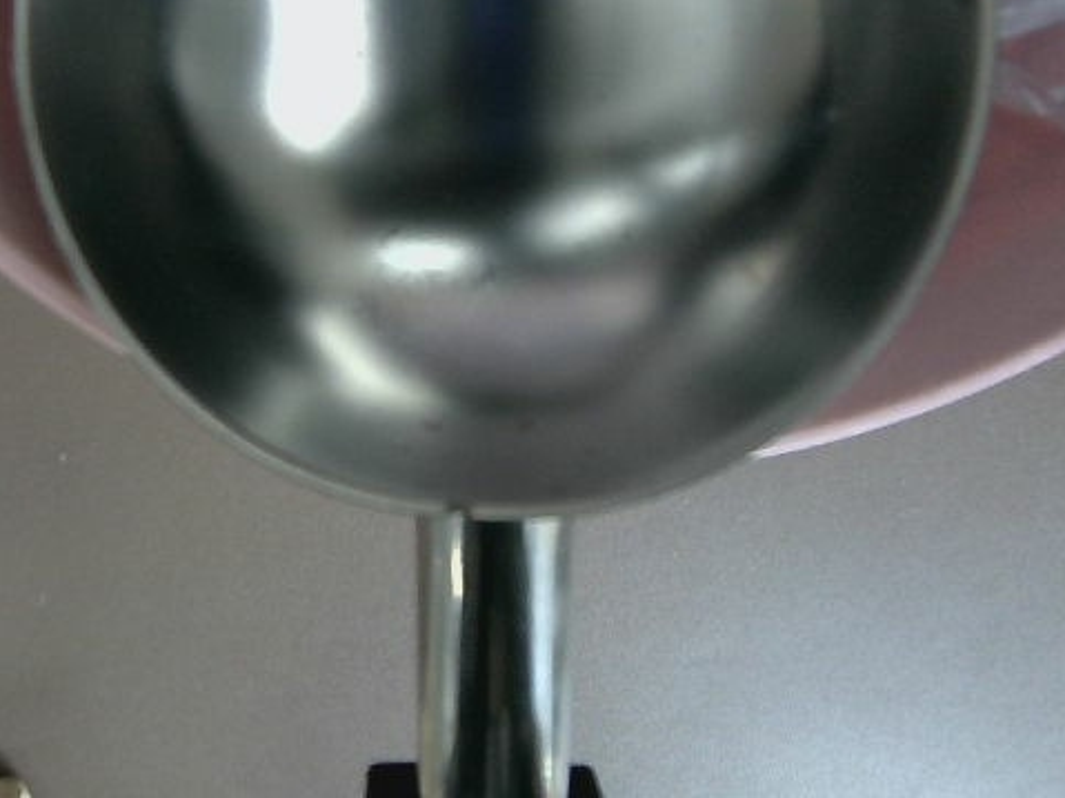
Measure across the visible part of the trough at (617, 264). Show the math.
Real span ~ 10.4 cm
Edge pixels: (74, 264), (928, 264)
Apparent span = 928 - 74 = 854 px
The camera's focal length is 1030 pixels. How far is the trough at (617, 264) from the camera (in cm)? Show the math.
Depth = focal length * real span / apparent span = 1030 * 10.4 / 854 = 12.5 cm
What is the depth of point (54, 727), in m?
0.252
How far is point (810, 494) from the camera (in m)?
0.250
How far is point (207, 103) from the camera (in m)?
0.118
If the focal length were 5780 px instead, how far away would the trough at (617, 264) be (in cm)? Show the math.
Depth = focal length * real span / apparent span = 5780 * 10.4 / 854 = 70.4 cm
